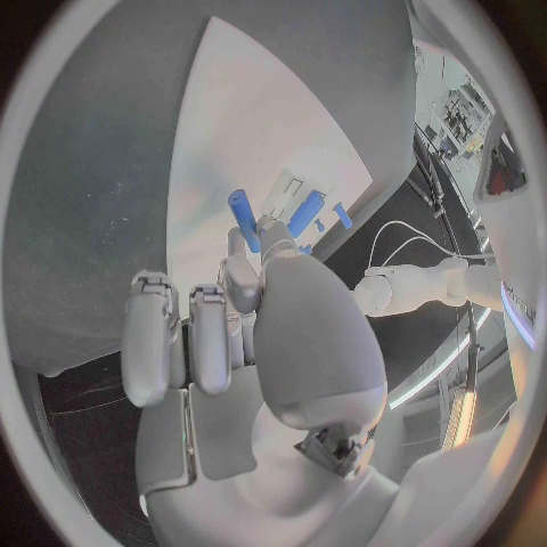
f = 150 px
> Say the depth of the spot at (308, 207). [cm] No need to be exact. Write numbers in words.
Nineteen centimetres
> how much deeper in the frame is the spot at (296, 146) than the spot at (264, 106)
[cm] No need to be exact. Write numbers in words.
Four centimetres
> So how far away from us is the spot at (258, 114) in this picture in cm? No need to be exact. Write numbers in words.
Nine centimetres
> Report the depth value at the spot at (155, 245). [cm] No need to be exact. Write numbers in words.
Thirteen centimetres
